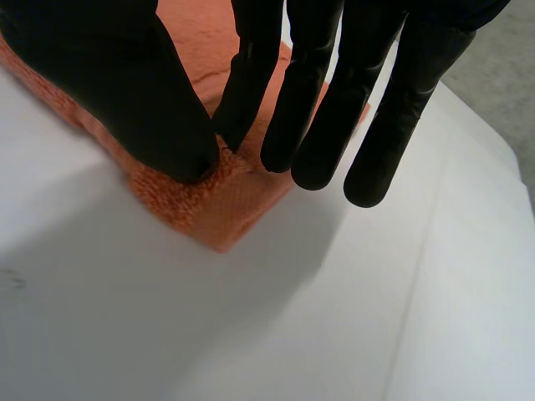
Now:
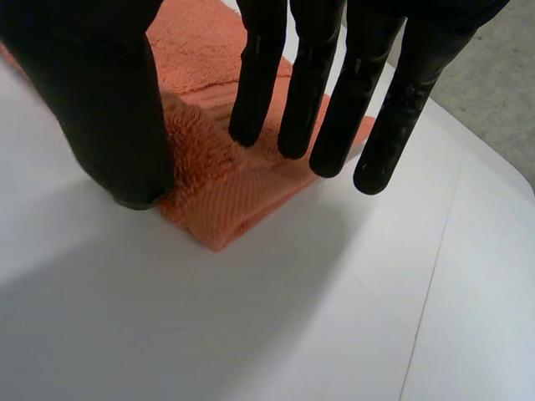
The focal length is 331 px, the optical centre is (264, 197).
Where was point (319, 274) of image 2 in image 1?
[317, 264]
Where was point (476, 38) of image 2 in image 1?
hidden
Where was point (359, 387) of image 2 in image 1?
[353, 366]
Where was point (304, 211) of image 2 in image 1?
[302, 202]
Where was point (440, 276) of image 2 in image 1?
[427, 256]
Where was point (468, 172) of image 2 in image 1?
[456, 146]
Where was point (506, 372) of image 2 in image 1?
[481, 341]
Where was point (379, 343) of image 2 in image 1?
[370, 325]
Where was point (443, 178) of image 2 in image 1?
[432, 155]
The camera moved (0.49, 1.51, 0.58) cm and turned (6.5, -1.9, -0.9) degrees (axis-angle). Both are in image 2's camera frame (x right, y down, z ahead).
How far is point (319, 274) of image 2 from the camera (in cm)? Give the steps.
Same point in image 1: (317, 264)
Lens distortion: small
Without the rotation = (317, 264) rotated by (-6.5, 1.9, 0.9) degrees = (329, 306)
Disparity in y = 306 - 274 = 32 px
Pixels from centre = 306 - 197 = 109 px
Depth = (focal length * move down - pixels from centre * move ahead) / disparity = (331 * 1.51 - 109 * 0.58) / 32 = (499.81 - 63.22) / 32 = 436.59 / 32 = 13.6 cm
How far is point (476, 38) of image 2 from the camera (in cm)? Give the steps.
Same point in image 1: hidden, so can't triangulate
Depth by eye ~ 52.1 cm
